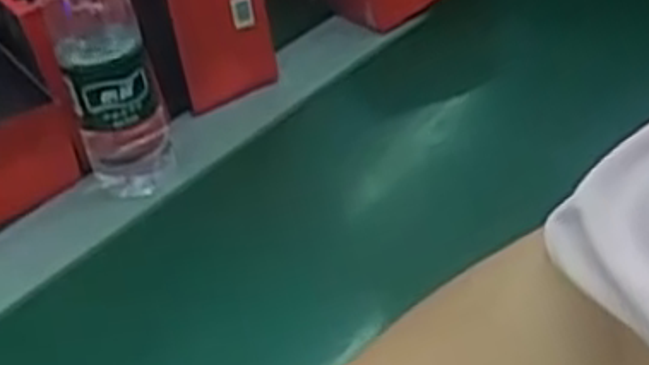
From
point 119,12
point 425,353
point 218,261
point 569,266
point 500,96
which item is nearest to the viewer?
point 569,266

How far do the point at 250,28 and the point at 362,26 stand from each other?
14.4 cm

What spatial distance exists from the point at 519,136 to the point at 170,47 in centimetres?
52.1

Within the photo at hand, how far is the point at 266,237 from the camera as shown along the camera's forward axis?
1.090 m

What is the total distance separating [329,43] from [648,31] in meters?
0.473

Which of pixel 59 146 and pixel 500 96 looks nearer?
pixel 59 146

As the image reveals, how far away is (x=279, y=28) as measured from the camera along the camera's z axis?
1058mm

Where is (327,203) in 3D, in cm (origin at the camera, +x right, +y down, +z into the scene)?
(0.4, 2.1, 114.6)

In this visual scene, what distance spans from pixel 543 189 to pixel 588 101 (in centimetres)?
12.6

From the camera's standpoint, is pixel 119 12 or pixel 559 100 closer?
pixel 119 12

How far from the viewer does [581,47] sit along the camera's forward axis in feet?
4.192

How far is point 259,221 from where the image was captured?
106.4 cm

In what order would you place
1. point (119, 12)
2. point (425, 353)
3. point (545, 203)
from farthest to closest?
point (545, 203) → point (119, 12) → point (425, 353)

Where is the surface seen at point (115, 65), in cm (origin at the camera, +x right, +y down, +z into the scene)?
(-15.4, -8.7, 84.9)

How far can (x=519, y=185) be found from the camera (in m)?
1.371

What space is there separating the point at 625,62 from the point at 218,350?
1.972ft

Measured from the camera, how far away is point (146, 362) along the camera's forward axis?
1012 millimetres

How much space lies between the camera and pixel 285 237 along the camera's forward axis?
1.118 metres

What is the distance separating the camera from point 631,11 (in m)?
1.270

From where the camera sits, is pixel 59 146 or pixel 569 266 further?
pixel 59 146

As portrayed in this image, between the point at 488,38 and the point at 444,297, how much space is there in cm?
77.0

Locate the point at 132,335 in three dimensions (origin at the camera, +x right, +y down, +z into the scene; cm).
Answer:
(-16.2, 13.0, 97.4)

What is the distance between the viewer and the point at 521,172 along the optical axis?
1.348m
